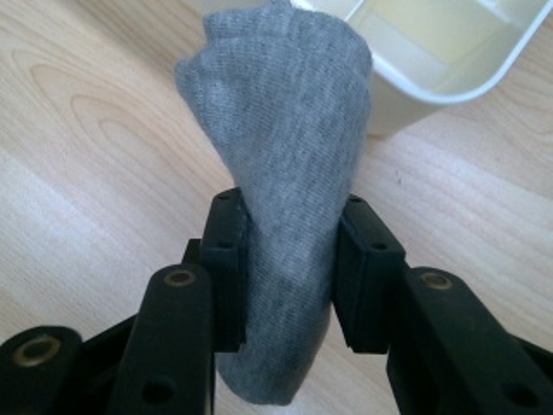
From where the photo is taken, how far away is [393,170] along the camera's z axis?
0.21 m

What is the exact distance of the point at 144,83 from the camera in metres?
0.21

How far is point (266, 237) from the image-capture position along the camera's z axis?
0.09m

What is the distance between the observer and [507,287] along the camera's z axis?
0.692 feet

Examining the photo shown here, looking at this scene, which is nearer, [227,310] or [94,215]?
[227,310]

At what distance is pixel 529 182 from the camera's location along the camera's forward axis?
215 mm

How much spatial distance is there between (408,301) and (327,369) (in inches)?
6.04

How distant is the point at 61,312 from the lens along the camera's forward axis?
0.656 ft

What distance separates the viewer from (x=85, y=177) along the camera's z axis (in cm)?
20.4

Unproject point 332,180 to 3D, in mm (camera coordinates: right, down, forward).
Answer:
(12, -6, 85)

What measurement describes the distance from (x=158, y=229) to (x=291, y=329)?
13.7cm

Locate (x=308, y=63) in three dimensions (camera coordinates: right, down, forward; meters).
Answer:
(0.006, -0.030, 0.078)

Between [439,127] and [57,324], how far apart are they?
238mm

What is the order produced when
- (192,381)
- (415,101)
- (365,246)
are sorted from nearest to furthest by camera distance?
(192,381) < (365,246) < (415,101)

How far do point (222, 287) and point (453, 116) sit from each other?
18.9cm

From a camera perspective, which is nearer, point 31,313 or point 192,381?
point 192,381

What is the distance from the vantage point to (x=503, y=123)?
8.50 inches

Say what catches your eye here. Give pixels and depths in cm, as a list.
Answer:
- grey sock (282, 147): 8.1 cm
